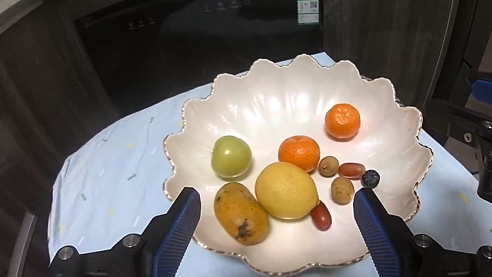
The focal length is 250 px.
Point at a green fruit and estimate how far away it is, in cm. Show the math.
Position in the image: (231, 152)
Edge pixels: (211, 156), (251, 156)
Span in pixels = 251 − 211 = 40 px
Actual span ≈ 4.4 cm
Distance = focal length × actual span ÷ span in pixels = 250 × 4.4 ÷ 40 = 27.5 cm
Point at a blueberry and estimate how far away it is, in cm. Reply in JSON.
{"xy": [371, 178], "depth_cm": 25.7}
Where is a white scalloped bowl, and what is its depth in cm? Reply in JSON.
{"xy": [269, 104], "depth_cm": 35.1}
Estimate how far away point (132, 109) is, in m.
0.65
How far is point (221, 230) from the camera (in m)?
0.22
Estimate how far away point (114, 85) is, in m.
0.58
